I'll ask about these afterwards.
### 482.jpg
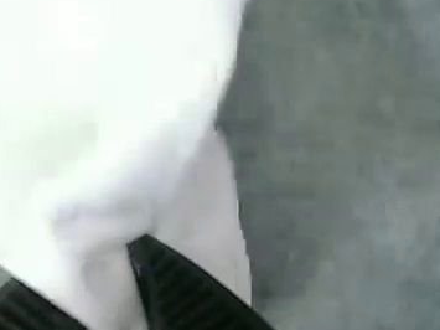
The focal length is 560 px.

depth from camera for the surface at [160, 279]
Roughly 11.6 centimetres.
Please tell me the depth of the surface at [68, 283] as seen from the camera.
Roughly 11.2 centimetres.
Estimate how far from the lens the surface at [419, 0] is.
Roughly 18.0 centimetres.
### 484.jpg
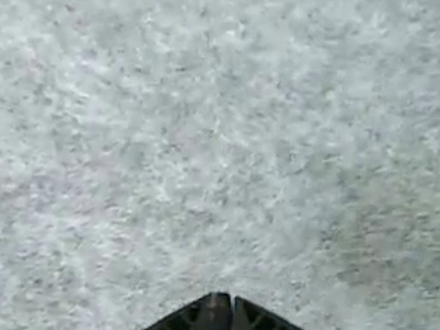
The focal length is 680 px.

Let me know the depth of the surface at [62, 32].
Roughly 14.7 centimetres.
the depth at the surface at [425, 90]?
Roughly 14.5 centimetres.
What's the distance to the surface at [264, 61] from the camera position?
Roughly 14.6 centimetres.
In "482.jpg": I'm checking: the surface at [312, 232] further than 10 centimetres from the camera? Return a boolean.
True
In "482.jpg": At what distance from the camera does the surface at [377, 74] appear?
Roughly 18.9 centimetres.
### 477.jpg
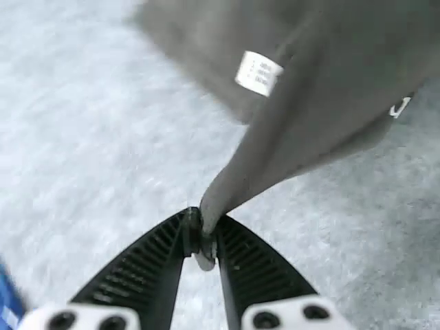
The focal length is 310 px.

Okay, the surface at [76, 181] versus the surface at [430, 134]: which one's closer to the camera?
The surface at [430, 134].
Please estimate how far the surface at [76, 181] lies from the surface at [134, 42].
Roughly 12.0 centimetres.
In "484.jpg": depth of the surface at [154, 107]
Roughly 15.0 centimetres.
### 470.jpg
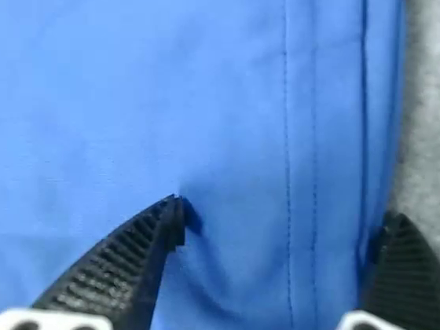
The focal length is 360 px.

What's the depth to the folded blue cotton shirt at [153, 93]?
Roughly 12.8 centimetres.
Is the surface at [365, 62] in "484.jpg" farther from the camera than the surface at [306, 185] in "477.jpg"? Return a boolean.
False
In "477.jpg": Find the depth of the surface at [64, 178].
Roughly 25.8 centimetres.
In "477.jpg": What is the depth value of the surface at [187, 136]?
Roughly 22.9 centimetres.
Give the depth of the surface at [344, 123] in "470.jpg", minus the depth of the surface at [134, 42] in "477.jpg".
-11.8 centimetres.
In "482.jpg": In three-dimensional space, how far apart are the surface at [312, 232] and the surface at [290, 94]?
Roughly 5.5 centimetres.
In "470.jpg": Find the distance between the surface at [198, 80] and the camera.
Roughly 12.1 centimetres.
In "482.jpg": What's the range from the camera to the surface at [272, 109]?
Roughly 19.1 centimetres.
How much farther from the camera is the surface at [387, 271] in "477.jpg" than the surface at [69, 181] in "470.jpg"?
6.9 centimetres.
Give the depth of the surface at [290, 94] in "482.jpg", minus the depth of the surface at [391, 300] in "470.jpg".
10.4 centimetres.
